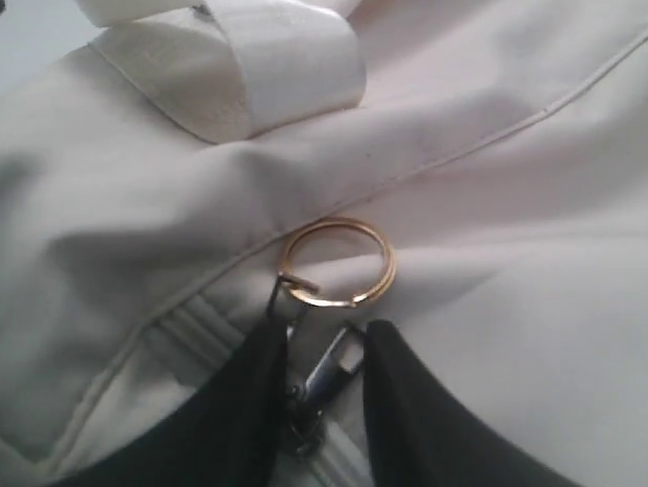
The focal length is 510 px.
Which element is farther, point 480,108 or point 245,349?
point 480,108

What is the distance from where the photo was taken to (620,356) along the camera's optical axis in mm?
141

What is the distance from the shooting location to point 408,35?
0.199 meters

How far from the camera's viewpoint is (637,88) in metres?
0.178

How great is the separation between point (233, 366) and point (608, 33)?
0.184 m

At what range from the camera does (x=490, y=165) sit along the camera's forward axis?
0.166 m

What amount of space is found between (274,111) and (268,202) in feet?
0.081

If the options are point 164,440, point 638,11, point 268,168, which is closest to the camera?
point 164,440

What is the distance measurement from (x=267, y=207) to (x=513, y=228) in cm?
7.9

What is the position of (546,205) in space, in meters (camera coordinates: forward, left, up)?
(0.168, -0.072, 0.012)

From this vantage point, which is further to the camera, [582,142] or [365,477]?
[582,142]

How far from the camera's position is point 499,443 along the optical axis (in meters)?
0.074

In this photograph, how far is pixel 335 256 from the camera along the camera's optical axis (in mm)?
148

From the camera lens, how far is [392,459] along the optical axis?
0.088 meters

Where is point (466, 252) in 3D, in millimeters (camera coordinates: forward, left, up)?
(154, -42, -3)

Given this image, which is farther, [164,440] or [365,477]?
[365,477]

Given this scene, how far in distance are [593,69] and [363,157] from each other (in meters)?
0.098

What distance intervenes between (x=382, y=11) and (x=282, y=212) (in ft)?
0.354

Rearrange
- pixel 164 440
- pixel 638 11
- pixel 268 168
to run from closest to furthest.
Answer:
1. pixel 164 440
2. pixel 268 168
3. pixel 638 11

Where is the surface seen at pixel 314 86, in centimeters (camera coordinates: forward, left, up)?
(13.8, 0.3, 4.3)

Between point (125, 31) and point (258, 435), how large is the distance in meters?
0.146

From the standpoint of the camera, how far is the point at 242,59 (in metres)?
0.124

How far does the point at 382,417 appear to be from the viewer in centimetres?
9.7
